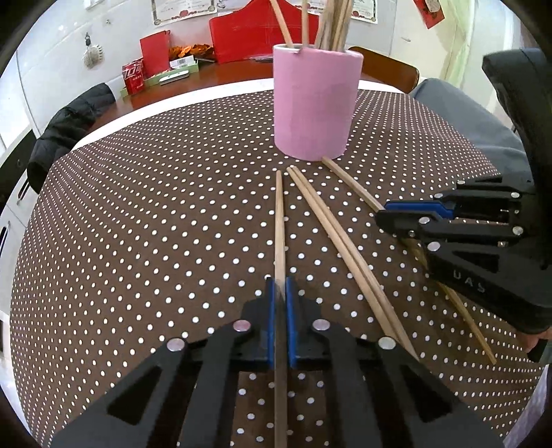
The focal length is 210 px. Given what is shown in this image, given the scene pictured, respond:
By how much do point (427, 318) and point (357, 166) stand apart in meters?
0.154

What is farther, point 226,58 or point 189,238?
point 226,58

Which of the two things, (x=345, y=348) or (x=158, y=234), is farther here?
(x=158, y=234)

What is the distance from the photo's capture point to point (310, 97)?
147 millimetres

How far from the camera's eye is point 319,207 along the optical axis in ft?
0.526

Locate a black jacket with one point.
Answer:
[69,121]

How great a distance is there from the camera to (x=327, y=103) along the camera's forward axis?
150 millimetres

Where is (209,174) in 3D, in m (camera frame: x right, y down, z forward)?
(-0.064, -0.053, 0.190)

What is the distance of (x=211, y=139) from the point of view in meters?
0.229

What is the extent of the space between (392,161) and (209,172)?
7.70 inches

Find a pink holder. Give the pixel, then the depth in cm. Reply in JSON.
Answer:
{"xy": [316, 103], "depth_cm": 15.1}

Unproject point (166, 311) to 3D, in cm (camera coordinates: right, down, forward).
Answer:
(-7.2, 5.3, 11.8)

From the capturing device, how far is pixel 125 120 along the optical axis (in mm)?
304

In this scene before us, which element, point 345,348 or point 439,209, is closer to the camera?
point 345,348

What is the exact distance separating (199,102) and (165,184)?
0.220 m

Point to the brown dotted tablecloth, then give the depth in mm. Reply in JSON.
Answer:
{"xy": [155, 224], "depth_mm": 156}

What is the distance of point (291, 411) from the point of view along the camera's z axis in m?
0.085

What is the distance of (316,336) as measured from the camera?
7.3cm

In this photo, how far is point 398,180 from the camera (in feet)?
0.612

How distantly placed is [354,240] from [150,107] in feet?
1.454
